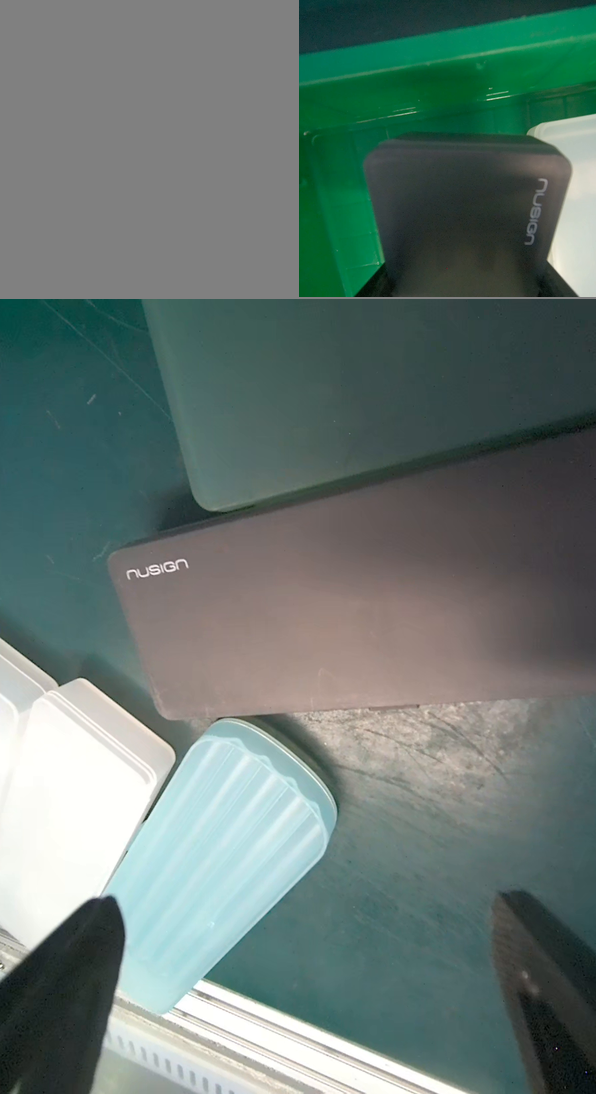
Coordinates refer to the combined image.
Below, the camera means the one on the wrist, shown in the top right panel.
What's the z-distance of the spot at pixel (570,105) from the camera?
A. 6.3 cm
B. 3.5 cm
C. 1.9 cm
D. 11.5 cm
D. 11.5 cm
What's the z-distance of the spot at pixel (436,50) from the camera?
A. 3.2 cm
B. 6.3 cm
B. 6.3 cm
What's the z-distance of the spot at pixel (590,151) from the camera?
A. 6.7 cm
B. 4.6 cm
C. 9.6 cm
C. 9.6 cm
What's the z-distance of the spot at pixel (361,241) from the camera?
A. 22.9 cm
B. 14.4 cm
B. 14.4 cm
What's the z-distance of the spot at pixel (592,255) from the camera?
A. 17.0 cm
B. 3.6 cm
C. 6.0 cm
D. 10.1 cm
D. 10.1 cm
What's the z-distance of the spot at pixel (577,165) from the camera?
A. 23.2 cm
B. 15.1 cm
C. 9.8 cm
C. 9.8 cm
